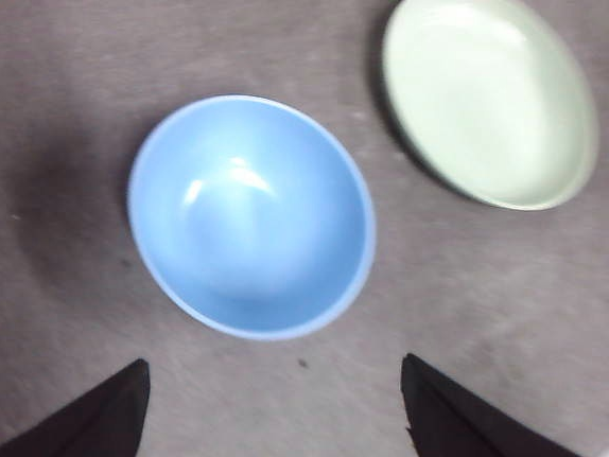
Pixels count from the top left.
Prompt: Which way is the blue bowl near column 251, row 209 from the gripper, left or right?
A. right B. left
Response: B. left

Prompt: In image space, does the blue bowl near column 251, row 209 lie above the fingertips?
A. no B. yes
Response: B. yes

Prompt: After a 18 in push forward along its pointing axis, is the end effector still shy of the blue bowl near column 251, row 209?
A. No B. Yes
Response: A. No

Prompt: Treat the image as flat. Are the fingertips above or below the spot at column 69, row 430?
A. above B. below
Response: A. above

